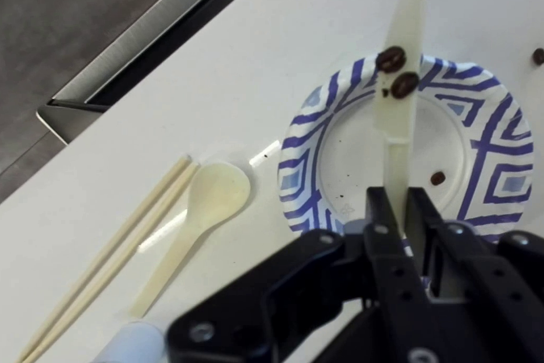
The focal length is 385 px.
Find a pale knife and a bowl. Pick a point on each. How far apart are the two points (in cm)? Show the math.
Pale knife: at (395, 116), depth ≈ 16.0 cm
Bowl: at (300, 142), depth ≈ 21.7 cm
Offset in the image plane ≈ 4.3 cm
Depth offset = 21.7 - 16.0 = 5.7 cm
Total distance = √(offset in the image plane² + depth offset²) = √(4.3² + 5.7²) = 7.1 cm
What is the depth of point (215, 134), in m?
0.251
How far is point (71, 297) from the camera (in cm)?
28.3
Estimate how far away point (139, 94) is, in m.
0.243
